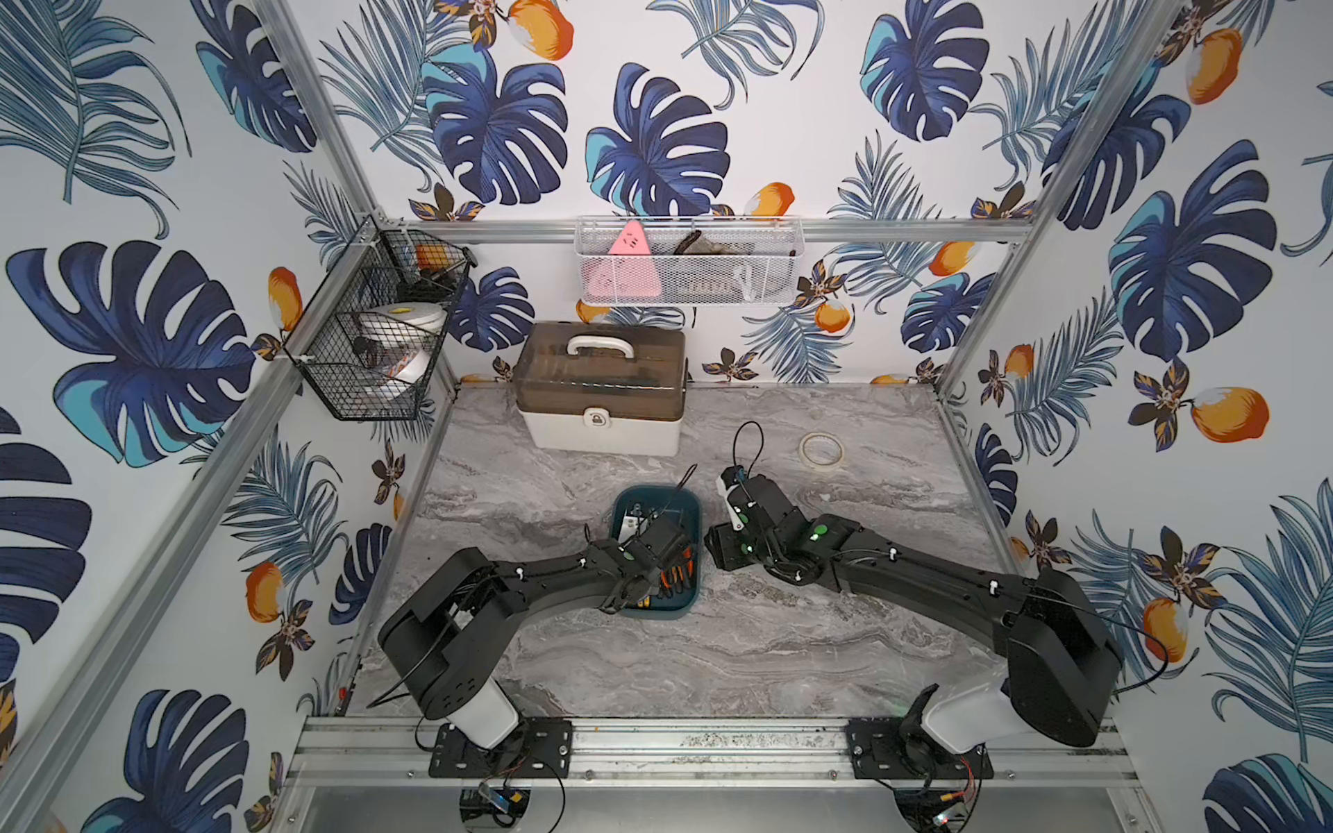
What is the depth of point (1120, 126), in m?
0.794
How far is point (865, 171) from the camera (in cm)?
88.5
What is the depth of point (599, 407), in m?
0.970
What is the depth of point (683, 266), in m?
0.958
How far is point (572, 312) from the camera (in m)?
1.108
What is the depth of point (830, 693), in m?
0.818
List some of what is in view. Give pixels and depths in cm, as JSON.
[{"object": "black wire basket", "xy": [368, 341], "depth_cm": 82.0}, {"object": "pink triangle card", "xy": [627, 271], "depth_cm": 88.5}, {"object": "masking tape roll", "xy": [834, 463], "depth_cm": 108.9}, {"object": "white brown toolbox", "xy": [616, 386], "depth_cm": 93.9}, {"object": "white bowl in basket", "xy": [405, 336], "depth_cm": 81.9}]
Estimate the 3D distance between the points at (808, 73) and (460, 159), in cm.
57.0
